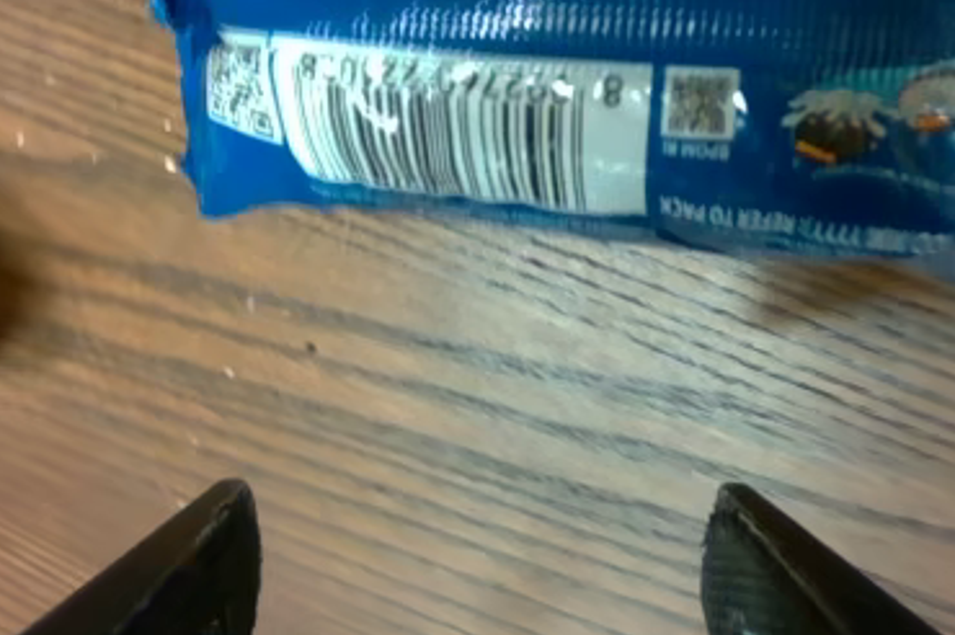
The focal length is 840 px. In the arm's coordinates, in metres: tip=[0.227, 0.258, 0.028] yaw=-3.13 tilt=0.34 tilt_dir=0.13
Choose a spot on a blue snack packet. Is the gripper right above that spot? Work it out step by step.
Blue snack packet: pixel (739, 6)
Spot straight below the gripper: (559, 348)
Error right in the image ≈ 0.021 m
Error up in the image ≈ 0.060 m
Image right, in the arm's axes = (cos(yaw), sin(yaw)) = (cos(-3.13), sin(-3.13)) = (-1.000, -0.012)
Image up, in the arm's axes = (-sin(yaw), cos(yaw)) = (0.012, -1.000)
Move = error right · image right + error up · image up = 0.021 · (-1.000, -0.012) + 0.060 · (0.012, -1.000) = (-0.020, -0.060) m
New position = tip + move = (0.227, 0.258) + (-0.020, -0.060) = (0.207, 0.198) m
Length of the move = √((-0.020)² + (-0.060)²) = 0.063 m
Lined up (within 0.02 m)? 0.063 ≥ 0.02, so no
